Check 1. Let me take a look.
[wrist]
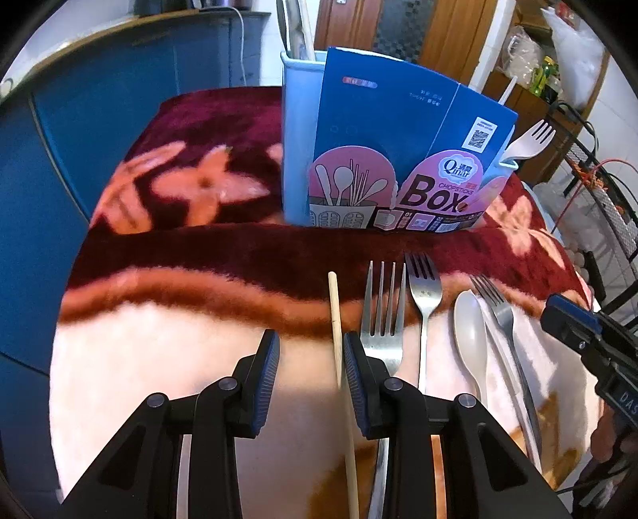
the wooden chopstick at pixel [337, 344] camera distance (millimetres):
127
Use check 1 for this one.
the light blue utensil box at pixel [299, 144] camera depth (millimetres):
120
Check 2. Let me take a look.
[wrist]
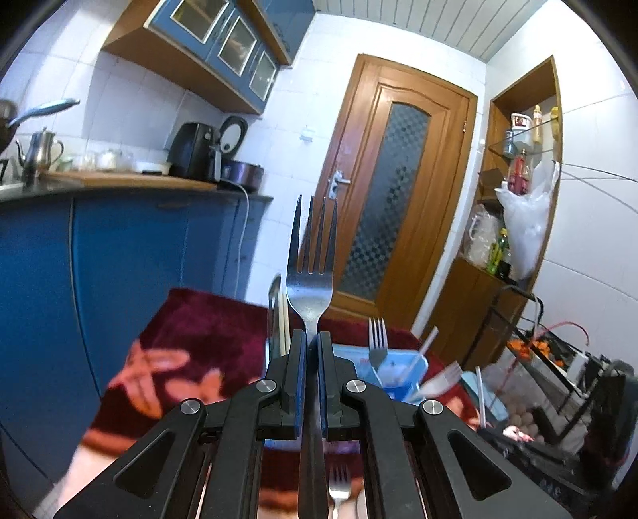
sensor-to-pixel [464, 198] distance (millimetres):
1304
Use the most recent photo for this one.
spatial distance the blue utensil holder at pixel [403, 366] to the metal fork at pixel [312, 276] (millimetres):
216
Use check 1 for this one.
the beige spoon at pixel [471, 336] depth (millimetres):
131
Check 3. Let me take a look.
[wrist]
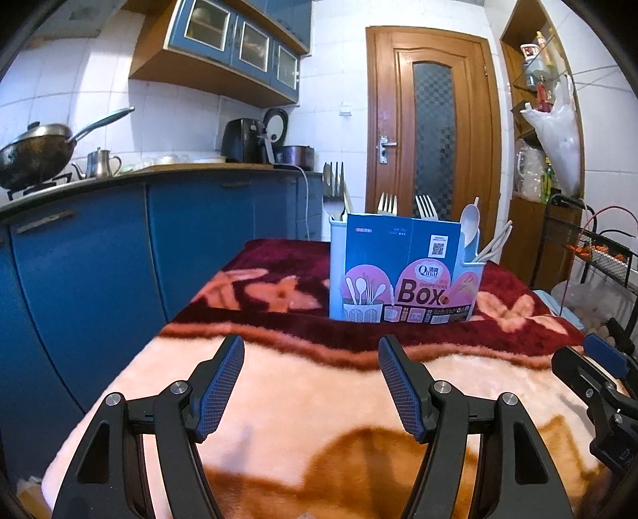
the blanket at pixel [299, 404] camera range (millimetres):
162
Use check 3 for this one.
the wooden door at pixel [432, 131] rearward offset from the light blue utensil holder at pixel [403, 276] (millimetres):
949
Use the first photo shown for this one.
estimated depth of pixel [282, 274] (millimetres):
145
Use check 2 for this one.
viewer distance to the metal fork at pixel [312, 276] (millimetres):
147
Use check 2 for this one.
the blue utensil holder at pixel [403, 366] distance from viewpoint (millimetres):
286
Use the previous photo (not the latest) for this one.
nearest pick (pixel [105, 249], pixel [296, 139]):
pixel [105, 249]
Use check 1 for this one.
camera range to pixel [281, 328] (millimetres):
129
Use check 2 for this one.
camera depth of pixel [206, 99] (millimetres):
1116
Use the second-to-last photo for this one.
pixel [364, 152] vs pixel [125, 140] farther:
pixel [364, 152]
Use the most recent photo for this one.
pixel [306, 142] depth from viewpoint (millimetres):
1527
